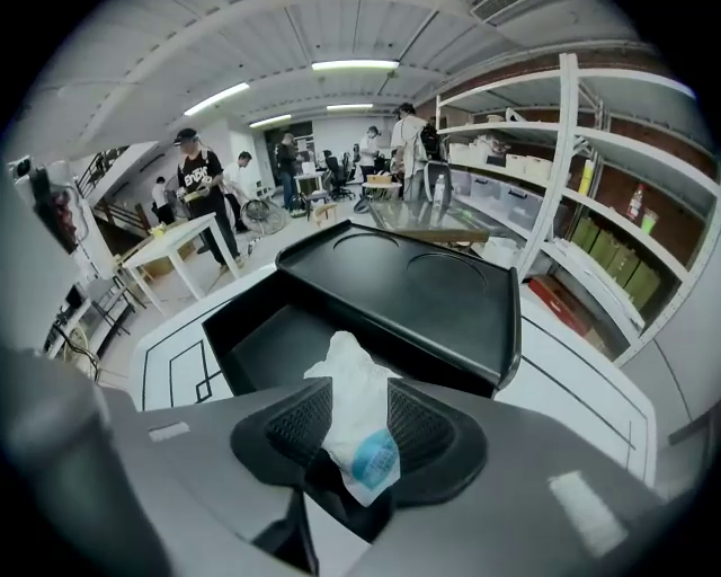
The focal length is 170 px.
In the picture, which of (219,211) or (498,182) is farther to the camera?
(219,211)

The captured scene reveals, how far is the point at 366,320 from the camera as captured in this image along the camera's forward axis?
136 millimetres

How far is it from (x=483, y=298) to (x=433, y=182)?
1.58m

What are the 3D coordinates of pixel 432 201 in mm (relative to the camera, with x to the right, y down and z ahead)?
(600, -770, 1263)

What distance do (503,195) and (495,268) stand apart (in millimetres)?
1667

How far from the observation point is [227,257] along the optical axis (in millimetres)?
1331

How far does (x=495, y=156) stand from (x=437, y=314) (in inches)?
86.23

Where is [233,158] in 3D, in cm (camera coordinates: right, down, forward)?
(-332.3, -354.8, 315.2)

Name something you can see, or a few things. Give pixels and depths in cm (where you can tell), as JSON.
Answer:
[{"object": "small white packet", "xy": [346, 384]}, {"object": "lid", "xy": [411, 296], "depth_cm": 14.6}]

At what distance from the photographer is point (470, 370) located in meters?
0.10

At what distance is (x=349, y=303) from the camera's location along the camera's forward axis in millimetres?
143

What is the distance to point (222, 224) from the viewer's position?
1517 mm

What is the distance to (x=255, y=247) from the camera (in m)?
2.24

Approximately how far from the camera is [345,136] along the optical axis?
421.3cm

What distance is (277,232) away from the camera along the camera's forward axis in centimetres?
256.5

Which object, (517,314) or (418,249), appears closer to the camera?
(517,314)

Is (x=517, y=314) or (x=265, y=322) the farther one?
(x=265, y=322)

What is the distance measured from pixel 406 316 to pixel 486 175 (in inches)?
88.64
